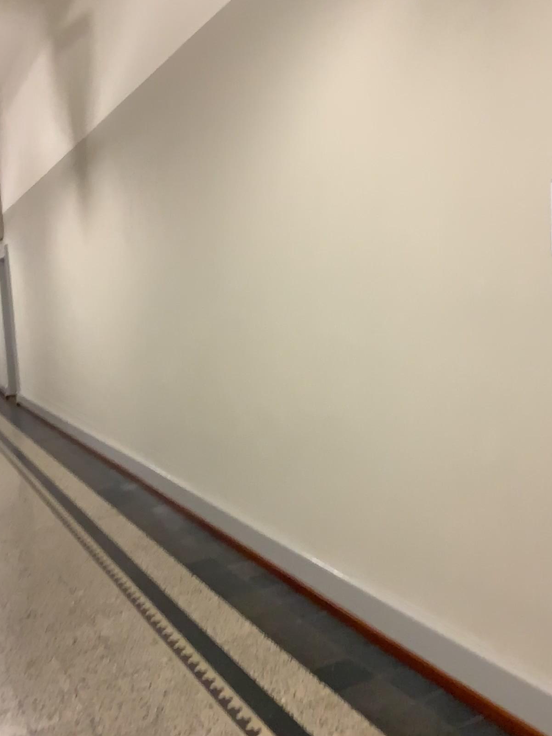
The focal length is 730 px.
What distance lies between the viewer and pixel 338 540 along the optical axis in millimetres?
3303

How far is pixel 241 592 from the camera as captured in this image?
3717 millimetres

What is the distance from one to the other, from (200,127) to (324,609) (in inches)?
109

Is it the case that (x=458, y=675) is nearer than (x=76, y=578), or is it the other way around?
(x=458, y=675)

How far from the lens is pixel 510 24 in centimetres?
214

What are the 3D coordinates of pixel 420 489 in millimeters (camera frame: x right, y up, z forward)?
(542, -453, 2738)

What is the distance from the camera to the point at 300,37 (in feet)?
10.5

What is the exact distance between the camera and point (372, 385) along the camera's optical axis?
9.68ft

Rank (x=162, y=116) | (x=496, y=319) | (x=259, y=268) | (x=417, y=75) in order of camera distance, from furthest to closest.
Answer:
(x=162, y=116), (x=259, y=268), (x=417, y=75), (x=496, y=319)

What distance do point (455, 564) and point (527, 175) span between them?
1350mm

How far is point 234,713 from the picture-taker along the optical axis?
264 centimetres

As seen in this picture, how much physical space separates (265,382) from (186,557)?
1250 millimetres

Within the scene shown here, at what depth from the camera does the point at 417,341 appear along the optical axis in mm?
2679

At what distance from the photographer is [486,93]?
2254mm

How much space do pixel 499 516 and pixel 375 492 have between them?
70 centimetres

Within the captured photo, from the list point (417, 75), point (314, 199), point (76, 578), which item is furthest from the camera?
point (76, 578)

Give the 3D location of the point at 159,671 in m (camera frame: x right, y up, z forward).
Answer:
(-0.47, -1.22, 2.97)

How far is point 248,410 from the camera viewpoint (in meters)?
3.97

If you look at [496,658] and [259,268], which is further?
[259,268]

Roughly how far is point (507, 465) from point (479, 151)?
1.00 metres

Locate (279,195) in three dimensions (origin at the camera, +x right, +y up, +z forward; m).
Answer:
(0.02, 0.82, 3.48)

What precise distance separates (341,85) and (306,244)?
69cm

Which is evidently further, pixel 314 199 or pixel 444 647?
pixel 314 199
